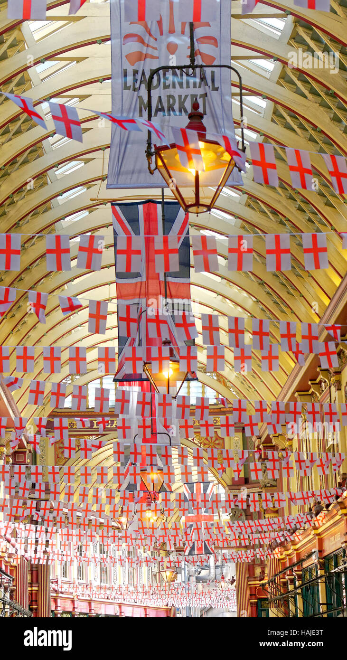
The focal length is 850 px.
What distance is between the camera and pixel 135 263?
13969mm

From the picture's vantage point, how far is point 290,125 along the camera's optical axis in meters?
19.6

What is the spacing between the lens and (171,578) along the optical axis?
184ft

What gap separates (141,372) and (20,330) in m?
9.82

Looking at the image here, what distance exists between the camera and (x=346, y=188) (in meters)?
10.9

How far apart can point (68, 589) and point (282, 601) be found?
21693 millimetres

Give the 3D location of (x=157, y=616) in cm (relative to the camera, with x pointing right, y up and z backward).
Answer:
(-130, -2302, -6856)

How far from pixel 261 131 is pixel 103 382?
22.5m

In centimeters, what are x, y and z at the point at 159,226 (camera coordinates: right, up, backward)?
(-29, 212, -1752)

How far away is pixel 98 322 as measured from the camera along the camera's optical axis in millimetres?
16547

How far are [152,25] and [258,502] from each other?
19.9m

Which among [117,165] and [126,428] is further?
[126,428]

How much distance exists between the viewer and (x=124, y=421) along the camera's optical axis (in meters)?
24.6

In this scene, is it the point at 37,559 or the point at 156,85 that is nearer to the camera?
the point at 156,85

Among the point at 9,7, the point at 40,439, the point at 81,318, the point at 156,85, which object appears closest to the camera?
the point at 9,7

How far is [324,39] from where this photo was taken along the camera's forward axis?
15.6 meters

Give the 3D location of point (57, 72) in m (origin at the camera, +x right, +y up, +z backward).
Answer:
(-2.64, 5.83, -19.31)

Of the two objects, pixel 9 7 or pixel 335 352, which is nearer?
pixel 9 7

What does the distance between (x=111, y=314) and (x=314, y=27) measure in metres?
19.2

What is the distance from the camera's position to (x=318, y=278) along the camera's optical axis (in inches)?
861

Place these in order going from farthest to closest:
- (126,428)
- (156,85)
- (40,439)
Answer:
1. (40,439)
2. (126,428)
3. (156,85)

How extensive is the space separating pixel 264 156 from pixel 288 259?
272 cm

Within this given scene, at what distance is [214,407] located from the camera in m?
39.1
